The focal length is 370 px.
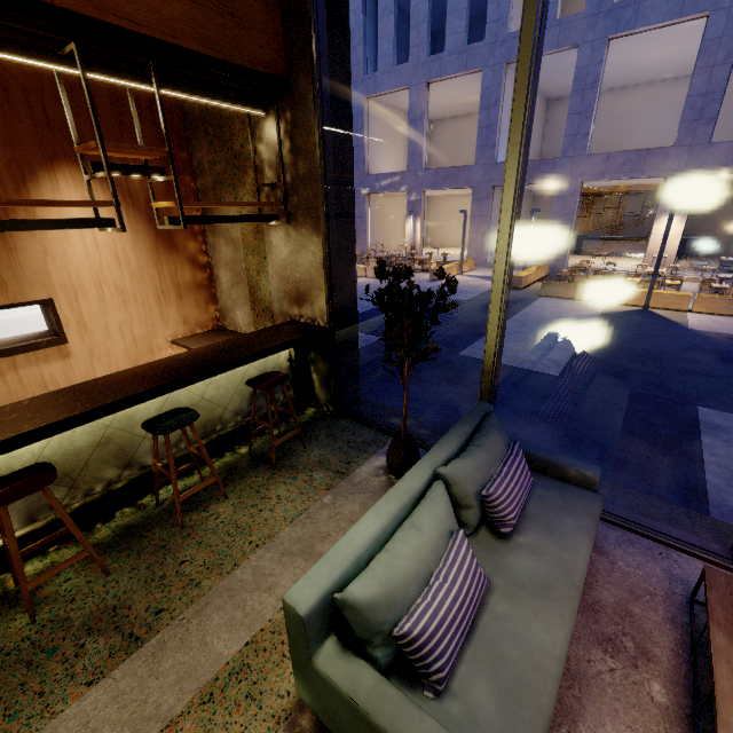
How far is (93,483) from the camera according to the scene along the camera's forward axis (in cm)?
324

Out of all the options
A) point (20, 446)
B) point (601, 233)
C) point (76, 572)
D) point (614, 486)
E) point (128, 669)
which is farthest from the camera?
point (601, 233)

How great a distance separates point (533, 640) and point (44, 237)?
5657 millimetres

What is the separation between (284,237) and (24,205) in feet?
7.89

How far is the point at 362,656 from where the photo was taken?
5.95 feet

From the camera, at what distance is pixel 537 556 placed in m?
2.31

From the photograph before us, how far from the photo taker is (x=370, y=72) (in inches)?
828

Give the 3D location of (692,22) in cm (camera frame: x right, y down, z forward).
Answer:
(1171, -1237, 1317)

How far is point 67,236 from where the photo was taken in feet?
13.8

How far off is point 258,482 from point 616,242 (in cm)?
2453

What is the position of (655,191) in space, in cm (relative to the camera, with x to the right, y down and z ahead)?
(1523, -920, 1930)

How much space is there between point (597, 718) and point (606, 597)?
2.59 feet

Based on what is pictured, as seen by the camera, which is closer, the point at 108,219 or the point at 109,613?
the point at 109,613

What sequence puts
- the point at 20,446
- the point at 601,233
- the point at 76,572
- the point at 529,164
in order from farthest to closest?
1. the point at 601,233
2. the point at 529,164
3. the point at 76,572
4. the point at 20,446

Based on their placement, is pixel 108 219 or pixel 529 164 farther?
pixel 529 164

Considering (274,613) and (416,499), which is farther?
(274,613)

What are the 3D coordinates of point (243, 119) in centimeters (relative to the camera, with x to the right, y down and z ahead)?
(-142, -284, 422)

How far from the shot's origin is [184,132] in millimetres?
4918

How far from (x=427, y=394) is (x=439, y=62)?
64.6ft

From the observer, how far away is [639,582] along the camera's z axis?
2629 millimetres

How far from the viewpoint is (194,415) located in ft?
9.98

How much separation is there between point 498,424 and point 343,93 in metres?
3.70

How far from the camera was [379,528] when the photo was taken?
80.4 inches
